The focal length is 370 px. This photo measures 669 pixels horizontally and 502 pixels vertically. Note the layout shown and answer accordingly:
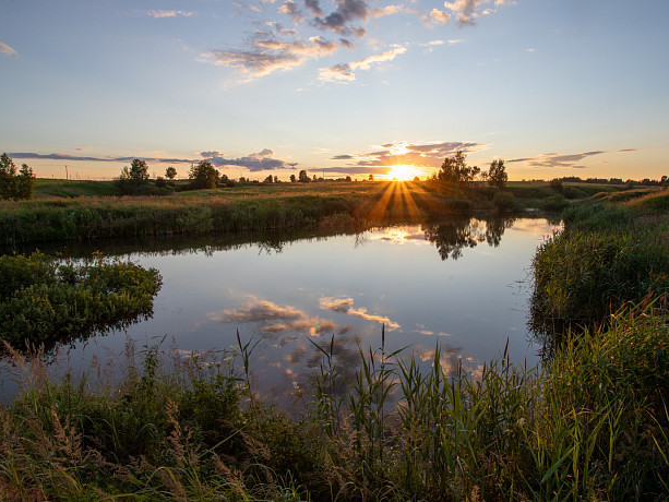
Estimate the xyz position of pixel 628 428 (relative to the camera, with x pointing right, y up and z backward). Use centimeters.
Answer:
(263, -159, -318)

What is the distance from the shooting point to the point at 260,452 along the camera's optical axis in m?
3.45

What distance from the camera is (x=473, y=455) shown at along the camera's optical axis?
108 inches

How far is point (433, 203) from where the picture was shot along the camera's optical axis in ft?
157

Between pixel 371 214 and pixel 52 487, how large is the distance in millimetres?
38182

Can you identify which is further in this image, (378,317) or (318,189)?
(318,189)

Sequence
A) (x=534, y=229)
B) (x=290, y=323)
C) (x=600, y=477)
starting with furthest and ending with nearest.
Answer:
(x=534, y=229), (x=290, y=323), (x=600, y=477)

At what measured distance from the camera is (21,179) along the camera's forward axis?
148 ft

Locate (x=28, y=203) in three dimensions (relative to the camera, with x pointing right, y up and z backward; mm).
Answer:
(-19702, 3080, -25202)

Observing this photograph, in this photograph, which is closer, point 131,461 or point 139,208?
point 131,461

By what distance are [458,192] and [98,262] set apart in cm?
5673

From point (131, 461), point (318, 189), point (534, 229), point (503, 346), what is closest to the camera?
point (131, 461)

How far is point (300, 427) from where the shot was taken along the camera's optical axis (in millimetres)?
4141

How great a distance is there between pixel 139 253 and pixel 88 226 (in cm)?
608

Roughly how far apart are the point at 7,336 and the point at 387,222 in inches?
1232

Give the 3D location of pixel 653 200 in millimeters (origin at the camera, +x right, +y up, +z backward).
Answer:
(19936, 3177, -22109)

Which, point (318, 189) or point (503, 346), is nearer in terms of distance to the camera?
point (503, 346)

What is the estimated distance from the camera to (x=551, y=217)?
144 ft

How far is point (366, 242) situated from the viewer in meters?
23.0

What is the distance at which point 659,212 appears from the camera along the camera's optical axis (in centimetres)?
1989

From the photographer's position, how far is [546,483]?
294cm

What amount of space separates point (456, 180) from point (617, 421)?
6986 centimetres

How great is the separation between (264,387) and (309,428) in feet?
7.84
